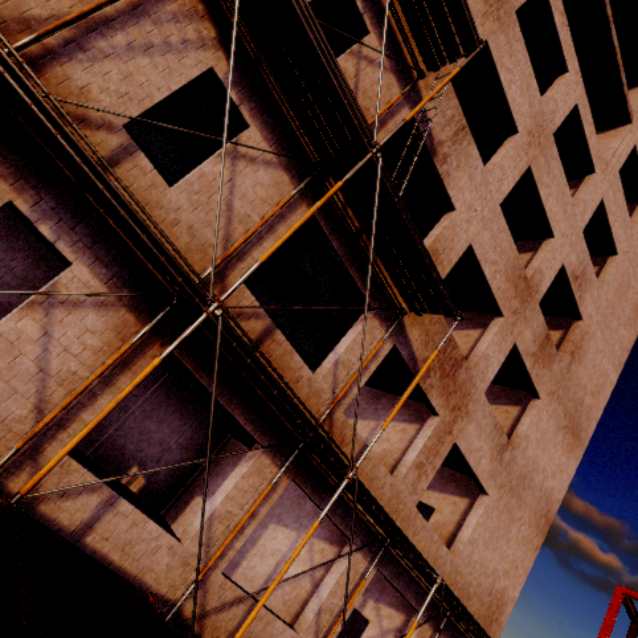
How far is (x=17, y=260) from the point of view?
473 inches

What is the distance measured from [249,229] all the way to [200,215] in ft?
3.26

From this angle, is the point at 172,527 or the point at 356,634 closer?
the point at 172,527

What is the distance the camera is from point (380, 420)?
13612mm

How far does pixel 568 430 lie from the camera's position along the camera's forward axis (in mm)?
17086

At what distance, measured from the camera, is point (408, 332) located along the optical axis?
10913 millimetres

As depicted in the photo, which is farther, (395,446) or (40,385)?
(395,446)

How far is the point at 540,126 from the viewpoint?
14073 mm

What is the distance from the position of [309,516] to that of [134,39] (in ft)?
39.1

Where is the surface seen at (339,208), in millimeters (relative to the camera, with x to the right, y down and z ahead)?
(406, -2324, 8866)

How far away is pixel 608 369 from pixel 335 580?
605 inches

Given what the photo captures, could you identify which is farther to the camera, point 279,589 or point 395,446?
point 395,446

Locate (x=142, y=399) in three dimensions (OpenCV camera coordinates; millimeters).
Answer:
(-6292, 2830, 14676)

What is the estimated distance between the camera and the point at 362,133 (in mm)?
7086

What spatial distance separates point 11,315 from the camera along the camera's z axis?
18.6ft

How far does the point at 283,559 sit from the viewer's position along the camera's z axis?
11637 millimetres

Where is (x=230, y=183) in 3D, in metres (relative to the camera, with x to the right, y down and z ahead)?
(-1.62, -2.48, 7.56)

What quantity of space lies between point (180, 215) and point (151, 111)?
5673mm

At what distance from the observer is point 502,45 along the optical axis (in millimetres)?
12420

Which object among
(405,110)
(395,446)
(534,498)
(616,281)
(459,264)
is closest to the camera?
(405,110)

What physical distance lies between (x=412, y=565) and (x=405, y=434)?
3279 millimetres

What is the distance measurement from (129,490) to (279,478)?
27.7 feet

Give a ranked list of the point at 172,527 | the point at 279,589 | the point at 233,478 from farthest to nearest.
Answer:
the point at 172,527
the point at 279,589
the point at 233,478
